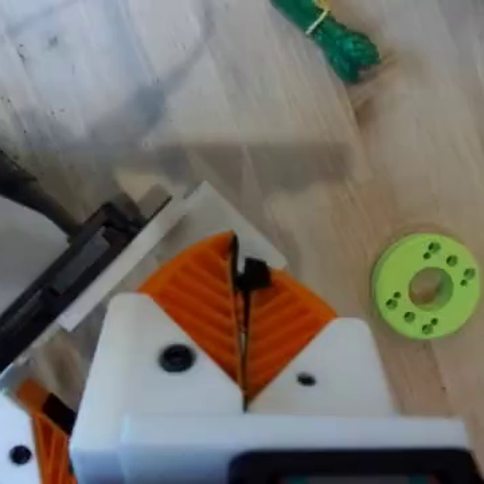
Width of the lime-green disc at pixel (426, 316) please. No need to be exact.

Side to side, the width of the lime-green disc at pixel (426, 316) is about 9 cm.

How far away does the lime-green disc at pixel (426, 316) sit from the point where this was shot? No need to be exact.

The lime-green disc at pixel (426, 316) sits 41 cm from the camera.

